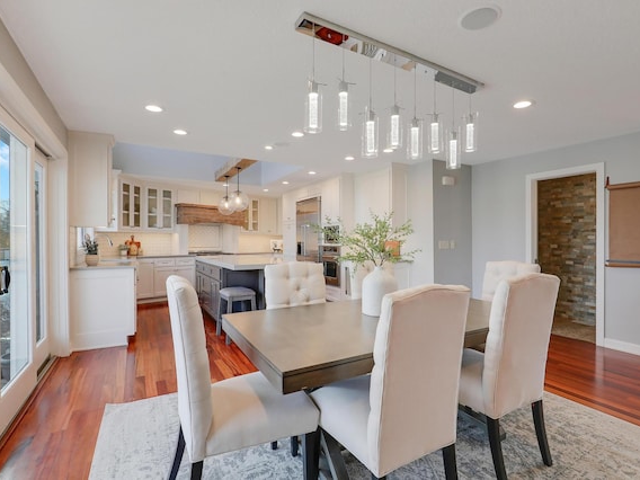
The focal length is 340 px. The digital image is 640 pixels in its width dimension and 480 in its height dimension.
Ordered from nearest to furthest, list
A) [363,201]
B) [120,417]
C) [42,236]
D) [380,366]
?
[380,366]
[120,417]
[42,236]
[363,201]

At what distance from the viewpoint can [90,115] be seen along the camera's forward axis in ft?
10.4

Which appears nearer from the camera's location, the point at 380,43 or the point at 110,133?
the point at 380,43

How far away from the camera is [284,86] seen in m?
2.51

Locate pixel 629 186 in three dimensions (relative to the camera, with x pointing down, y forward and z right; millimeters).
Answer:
(-560, 3455, 3241)

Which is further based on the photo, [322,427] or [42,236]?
[42,236]

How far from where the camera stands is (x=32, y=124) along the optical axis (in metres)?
2.54

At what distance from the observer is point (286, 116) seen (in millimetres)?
3127

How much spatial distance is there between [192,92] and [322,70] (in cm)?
106

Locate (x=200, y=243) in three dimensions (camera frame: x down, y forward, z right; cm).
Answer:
(9, 763, -265)

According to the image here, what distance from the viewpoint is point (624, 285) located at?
3.53 metres

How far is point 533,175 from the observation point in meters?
4.27

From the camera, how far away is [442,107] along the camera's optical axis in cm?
283

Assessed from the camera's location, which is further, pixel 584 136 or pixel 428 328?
pixel 584 136

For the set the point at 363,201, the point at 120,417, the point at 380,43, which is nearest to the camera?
the point at 380,43

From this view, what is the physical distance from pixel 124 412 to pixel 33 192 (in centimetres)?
190

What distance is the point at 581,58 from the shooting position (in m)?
2.04

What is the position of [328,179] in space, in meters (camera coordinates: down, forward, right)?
(-1.07, 6.06, 0.16)

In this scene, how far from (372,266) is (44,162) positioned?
3.20 metres

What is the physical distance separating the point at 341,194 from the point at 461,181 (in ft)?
6.17

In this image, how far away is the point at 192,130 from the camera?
11.6 feet

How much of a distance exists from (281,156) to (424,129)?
198cm

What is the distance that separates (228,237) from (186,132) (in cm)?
441
